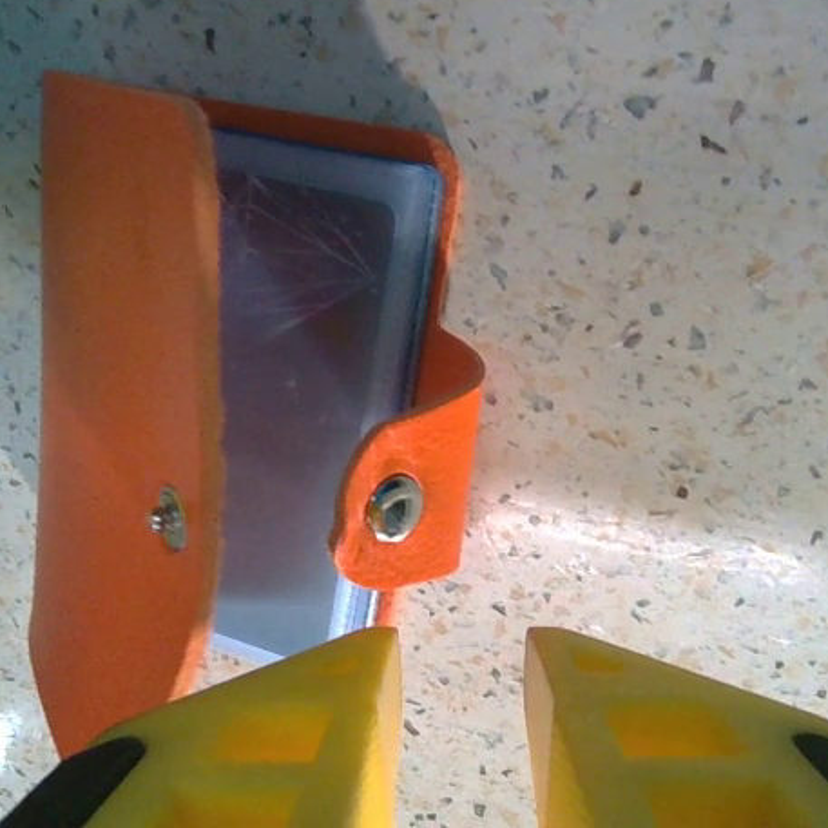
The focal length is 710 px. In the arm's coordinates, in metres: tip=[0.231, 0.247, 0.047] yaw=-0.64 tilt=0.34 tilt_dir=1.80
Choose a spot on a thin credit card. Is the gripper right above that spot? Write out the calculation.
Thin credit card: pixel (327, 231)
Spot straight below the gripper: (516, 543)
Offset right in the image ≈ -0.029 m
Offset up in the image ≈ 0.056 m
Image right, in the arm's axes = (cos(yaw), sin(yaw)) = (cos(-0.64), sin(-0.64)) = (0.802, -0.597)
Image up, in the arm's axes = (-sin(yaw), cos(yaw)) = (0.597, 0.802)
Move = offset right · image right + offset up · image up = -0.029 · (0.802, -0.597) + 0.056 · (0.597, 0.802) = (0.010, 0.062) m
New position = tip + move = (0.231, 0.247) + (0.010, 0.062) = (0.241, 0.309) m
Distance to move = √(0.010² + 0.062²) = 0.063 m
Lined up (within 0.02 m)? 0.063 ≥ 0.02, so no
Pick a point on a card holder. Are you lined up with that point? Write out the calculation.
Card holder: pixel (145, 365)
Spot straight below the gripper: (516, 543)
Offset right in the image ≈ -0.048 m
Offset up in the image ≈ 0.038 m
Image right, in the arm's axes = (cos(yaw), sin(yaw)) = (cos(-0.64), sin(-0.64)) = (0.802, -0.597)
Image up, in the arm's axes = (-sin(yaw), cos(yaw)) = (0.597, 0.802)
Move = offset right · image right + offset up · image up = -0.048 · (0.802, -0.597) + 0.038 · (0.597, 0.802) = (-0.016, 0.059) m
New position = tip + move = (0.231, 0.247) + (-0.016, 0.059) = (0.215, 0.306) m
Distance to move = √((-0.016)² + 0.059²) = 0.061 m
Lined up (within 0.02 m)? 0.061 ≥ 0.02, so no
